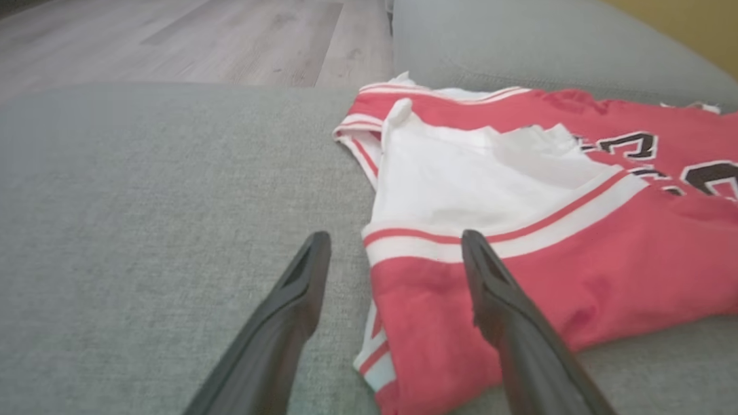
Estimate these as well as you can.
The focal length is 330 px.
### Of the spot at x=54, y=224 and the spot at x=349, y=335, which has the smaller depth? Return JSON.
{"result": "spot at x=349, y=335"}

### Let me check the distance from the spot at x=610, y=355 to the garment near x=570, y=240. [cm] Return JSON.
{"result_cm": 4.8}

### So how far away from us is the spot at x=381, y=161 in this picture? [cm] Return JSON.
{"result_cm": 17.8}

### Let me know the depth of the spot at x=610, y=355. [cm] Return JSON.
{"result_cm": 11.4}

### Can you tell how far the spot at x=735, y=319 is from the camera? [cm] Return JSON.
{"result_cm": 12.3}

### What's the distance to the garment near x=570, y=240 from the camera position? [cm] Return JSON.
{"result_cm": 13.8}

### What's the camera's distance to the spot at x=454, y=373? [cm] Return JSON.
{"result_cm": 9.6}

